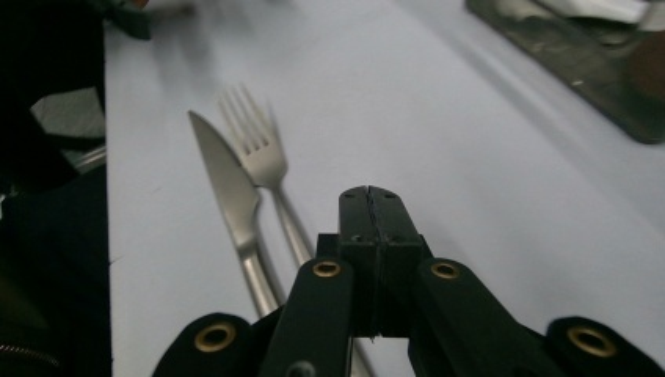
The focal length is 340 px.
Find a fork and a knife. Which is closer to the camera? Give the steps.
Fork: at (254, 139), depth ~ 20.7 cm
Knife: at (236, 193), depth ~ 18.5 cm
Depths: 18.5 < 20.7
Closer: knife
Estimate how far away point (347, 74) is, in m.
0.22
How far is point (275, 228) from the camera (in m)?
0.17
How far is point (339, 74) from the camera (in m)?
0.22
